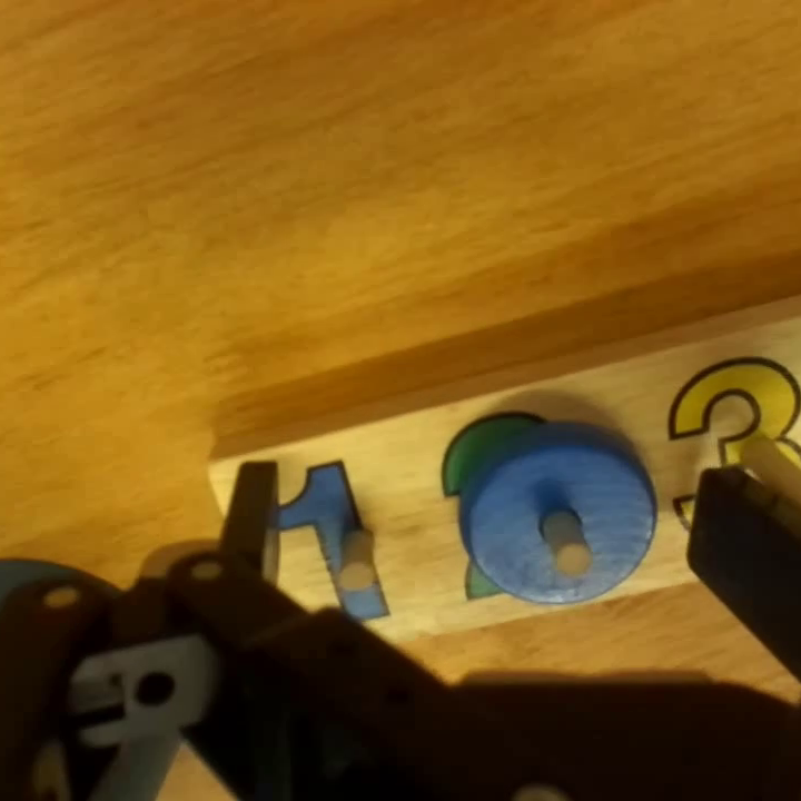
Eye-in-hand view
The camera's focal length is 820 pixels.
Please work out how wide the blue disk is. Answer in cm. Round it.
4 cm
